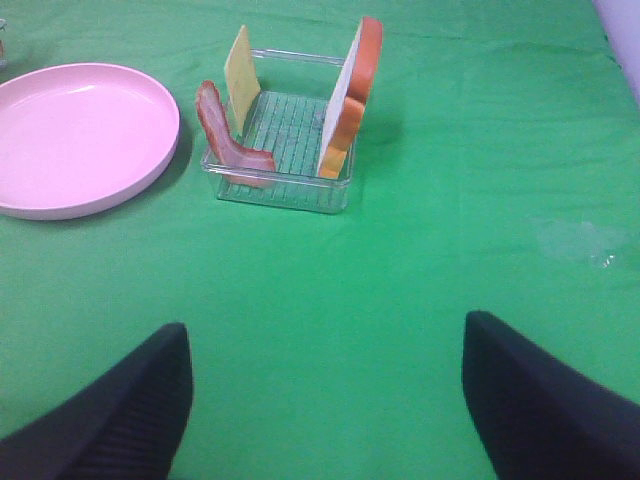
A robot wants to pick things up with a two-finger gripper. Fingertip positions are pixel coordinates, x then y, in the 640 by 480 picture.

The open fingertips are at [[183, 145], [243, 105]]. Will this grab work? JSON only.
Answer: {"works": false, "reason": "slips"}

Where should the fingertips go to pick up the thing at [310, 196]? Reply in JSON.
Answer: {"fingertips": [[268, 208], [284, 149]]}

